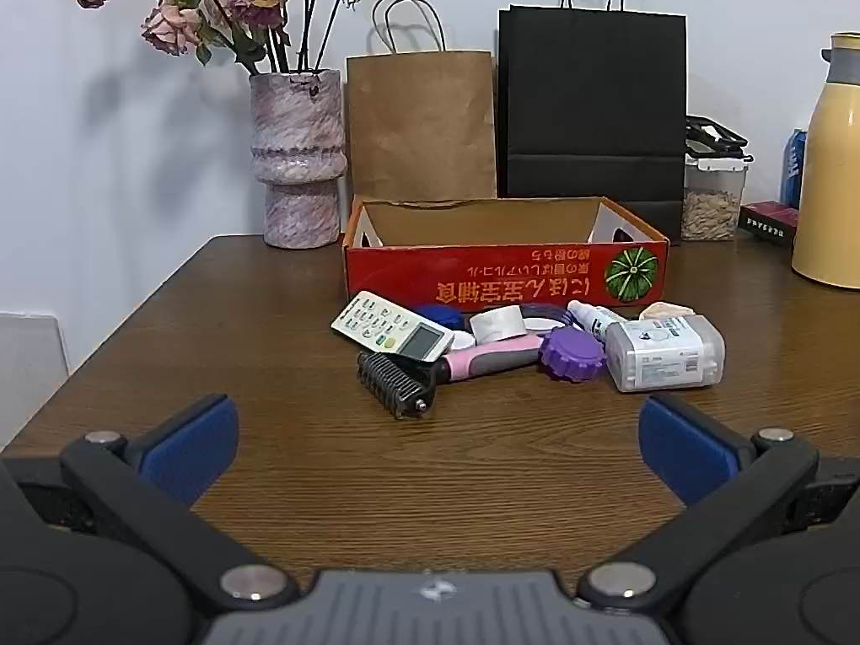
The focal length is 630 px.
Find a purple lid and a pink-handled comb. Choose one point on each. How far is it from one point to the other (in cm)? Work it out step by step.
Purple lid: pixel (570, 352), depth ≈ 48.4 cm
Pink-handled comb: pixel (443, 368), depth ≈ 48.1 cm
Difference across the image ≈ 10.0 cm
Depth difference = 48.4 - 48.1 = 0.3 cm
Total distance = √(difference across the image² + depth difference²) = √(10.0² + 0.3²) = 10.0 cm
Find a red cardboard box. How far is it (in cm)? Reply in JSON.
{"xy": [507, 276], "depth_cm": 61.9}
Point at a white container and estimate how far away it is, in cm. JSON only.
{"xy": [664, 352], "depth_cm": 45.0}
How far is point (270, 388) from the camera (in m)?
0.479
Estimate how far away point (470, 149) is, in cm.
86.9
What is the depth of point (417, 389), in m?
0.436
